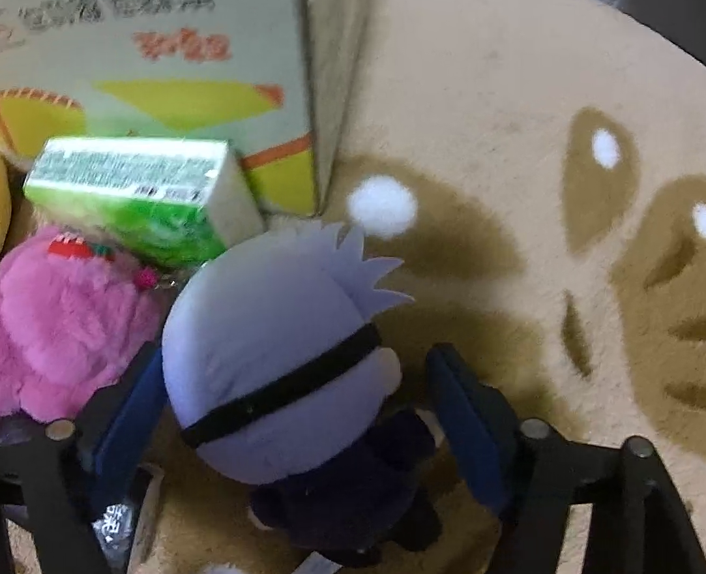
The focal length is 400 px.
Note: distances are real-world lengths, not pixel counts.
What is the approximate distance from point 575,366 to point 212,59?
15.8 centimetres

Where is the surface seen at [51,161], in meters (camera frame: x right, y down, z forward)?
(-0.099, -0.040, 0.101)

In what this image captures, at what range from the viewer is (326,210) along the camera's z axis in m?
0.15

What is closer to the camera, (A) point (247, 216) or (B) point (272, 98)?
(B) point (272, 98)

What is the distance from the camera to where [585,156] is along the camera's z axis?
0.552ft

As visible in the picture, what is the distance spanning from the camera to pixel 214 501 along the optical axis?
0.12 metres

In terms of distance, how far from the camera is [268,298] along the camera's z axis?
90 millimetres

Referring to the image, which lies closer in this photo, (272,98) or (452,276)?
(272,98)

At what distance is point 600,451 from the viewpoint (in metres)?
0.07

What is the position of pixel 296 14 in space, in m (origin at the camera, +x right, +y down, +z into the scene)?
(-0.010, -0.054, 0.066)

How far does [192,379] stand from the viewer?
0.09 m

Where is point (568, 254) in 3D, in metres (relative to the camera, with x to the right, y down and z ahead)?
(0.091, -0.011, 0.151)

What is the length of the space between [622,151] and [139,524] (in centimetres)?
26.6

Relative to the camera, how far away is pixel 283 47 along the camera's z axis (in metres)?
0.07

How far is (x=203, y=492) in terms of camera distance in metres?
0.12

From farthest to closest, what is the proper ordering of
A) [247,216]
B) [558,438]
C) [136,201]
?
[247,216], [136,201], [558,438]

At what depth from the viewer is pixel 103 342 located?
0.313ft

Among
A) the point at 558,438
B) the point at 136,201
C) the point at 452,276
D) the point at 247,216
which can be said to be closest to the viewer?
the point at 558,438

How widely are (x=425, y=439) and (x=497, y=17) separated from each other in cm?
25.0

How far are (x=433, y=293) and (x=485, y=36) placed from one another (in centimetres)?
16.9

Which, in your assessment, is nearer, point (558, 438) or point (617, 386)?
point (558, 438)

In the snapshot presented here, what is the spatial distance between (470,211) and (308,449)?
11.0cm

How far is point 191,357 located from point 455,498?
100mm
